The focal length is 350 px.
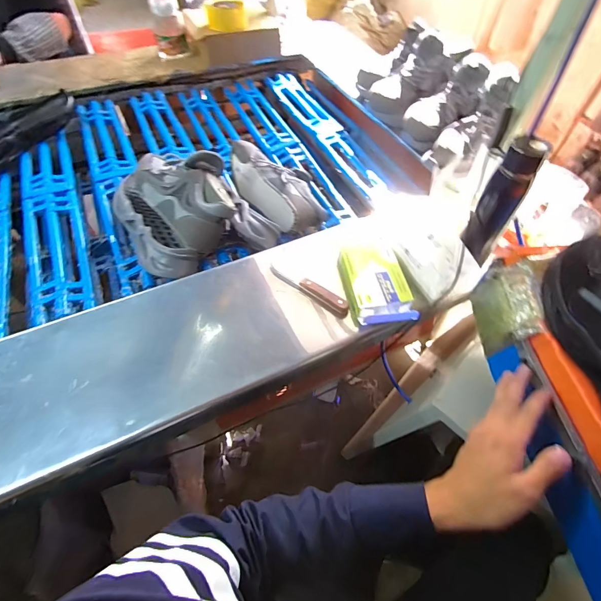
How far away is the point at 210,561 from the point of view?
33.2 cm

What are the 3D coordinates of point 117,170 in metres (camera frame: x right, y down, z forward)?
(-0.427, -0.306, 0.832)

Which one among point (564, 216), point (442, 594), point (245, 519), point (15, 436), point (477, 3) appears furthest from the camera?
point (477, 3)

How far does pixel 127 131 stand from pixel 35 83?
292mm

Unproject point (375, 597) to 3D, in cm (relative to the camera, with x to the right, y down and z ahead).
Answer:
(10.4, 40.5, 49.0)

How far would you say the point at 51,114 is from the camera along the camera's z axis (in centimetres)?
89.6

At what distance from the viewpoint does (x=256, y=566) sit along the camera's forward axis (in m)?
0.36

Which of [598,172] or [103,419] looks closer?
[103,419]

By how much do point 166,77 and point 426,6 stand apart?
1.87 meters

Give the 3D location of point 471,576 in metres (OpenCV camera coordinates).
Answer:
(0.250, 0.400, 0.515)

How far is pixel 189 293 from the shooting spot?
58.7 cm

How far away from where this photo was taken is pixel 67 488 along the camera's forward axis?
79.9cm

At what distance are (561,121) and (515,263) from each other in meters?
1.89

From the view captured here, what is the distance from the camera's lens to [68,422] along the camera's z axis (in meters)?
0.48

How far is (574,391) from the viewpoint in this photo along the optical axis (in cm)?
37.7

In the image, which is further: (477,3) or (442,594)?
(477,3)

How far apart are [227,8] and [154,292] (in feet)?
3.00

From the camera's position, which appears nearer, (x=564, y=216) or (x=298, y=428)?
(x=564, y=216)

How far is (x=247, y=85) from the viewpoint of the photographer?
1105 millimetres

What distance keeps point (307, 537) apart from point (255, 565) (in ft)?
0.19

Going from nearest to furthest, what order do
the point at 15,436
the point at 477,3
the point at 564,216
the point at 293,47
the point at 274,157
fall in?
the point at 15,436
the point at 564,216
the point at 274,157
the point at 293,47
the point at 477,3

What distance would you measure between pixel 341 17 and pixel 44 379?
2.59m

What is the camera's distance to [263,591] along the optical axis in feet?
1.20
